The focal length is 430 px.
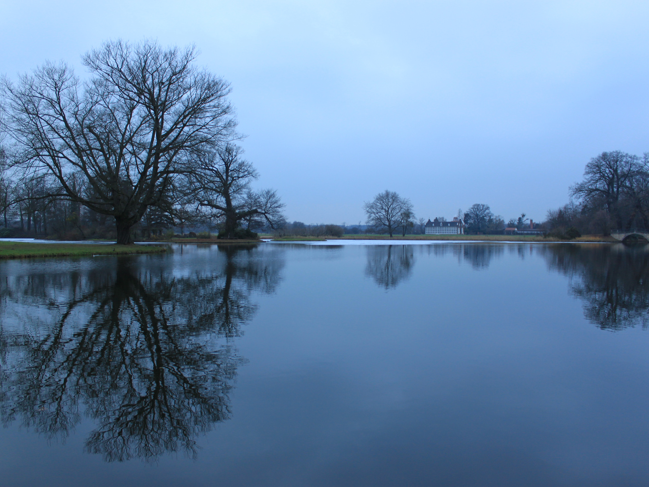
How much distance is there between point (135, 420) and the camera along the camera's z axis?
419cm

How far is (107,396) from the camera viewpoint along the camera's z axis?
184 inches

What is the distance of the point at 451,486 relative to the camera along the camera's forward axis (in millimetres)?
3266

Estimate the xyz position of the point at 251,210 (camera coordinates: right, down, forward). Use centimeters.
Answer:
(-864, -392, 5118)

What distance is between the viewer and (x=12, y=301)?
973cm

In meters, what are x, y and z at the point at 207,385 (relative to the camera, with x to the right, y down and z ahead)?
(-1.36, 1.63, 4.98)

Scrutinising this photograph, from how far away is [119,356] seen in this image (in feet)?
19.5

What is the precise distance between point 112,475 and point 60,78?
29889 millimetres

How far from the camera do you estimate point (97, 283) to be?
12.8 metres

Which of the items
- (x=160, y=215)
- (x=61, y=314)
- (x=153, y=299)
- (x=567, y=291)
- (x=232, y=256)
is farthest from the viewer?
(x=160, y=215)

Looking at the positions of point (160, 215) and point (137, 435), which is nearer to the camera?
point (137, 435)

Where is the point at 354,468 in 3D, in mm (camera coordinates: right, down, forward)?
(241, 1795, 3465)

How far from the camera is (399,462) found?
354 cm

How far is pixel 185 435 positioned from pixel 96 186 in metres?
27.4

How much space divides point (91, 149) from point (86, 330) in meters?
23.9

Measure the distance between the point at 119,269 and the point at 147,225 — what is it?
3512 centimetres

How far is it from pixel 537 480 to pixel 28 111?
3098 cm

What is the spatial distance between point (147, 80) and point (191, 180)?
269 inches

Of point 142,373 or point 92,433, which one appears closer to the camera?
point 92,433

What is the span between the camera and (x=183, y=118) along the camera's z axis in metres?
28.1

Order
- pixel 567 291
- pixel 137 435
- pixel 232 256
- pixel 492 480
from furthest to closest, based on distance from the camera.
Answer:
pixel 232 256, pixel 567 291, pixel 137 435, pixel 492 480

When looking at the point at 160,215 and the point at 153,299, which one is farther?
the point at 160,215

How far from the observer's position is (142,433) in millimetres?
3972
